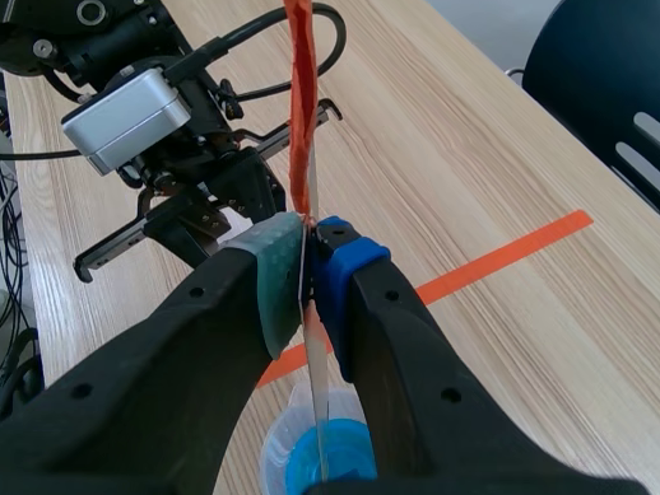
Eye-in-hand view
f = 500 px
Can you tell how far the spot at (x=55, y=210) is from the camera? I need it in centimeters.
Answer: That's 56.6cm.
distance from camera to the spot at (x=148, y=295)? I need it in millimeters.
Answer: I'd say 496mm.
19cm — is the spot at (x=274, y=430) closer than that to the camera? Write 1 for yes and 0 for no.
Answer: 0
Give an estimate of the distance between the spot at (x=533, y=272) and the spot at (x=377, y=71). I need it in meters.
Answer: Roughly 0.335m in a straight line.
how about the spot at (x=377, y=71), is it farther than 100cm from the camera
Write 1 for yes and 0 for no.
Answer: 0
